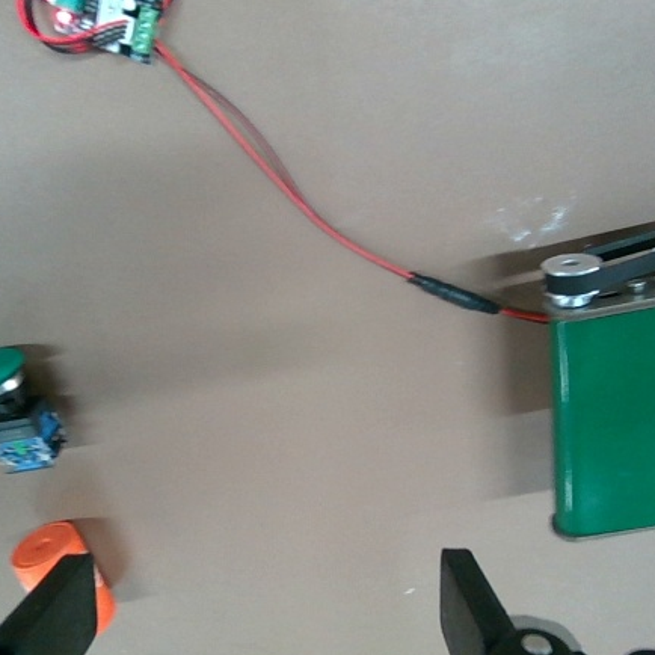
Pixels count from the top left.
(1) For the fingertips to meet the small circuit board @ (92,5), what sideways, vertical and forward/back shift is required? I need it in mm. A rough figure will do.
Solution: Left by 96 millimeters, then up by 217 millimeters, then forward by 141 millimeters.
